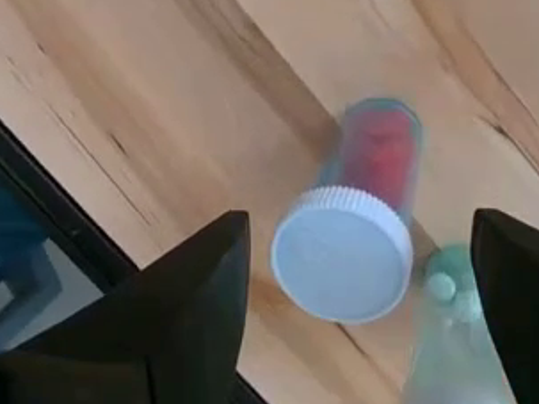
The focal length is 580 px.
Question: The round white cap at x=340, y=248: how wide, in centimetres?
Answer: ~2.9 cm

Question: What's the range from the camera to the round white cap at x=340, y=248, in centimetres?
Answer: ~11.7 cm

